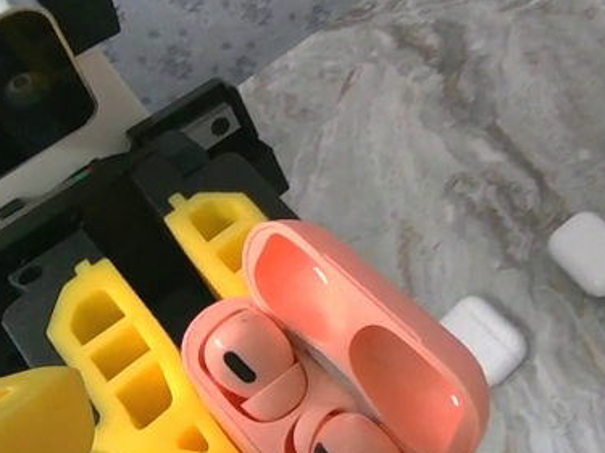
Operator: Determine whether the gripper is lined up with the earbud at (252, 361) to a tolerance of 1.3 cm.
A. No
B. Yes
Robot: A. No
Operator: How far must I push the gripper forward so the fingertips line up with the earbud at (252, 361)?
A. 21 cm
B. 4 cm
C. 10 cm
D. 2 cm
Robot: D. 2 cm
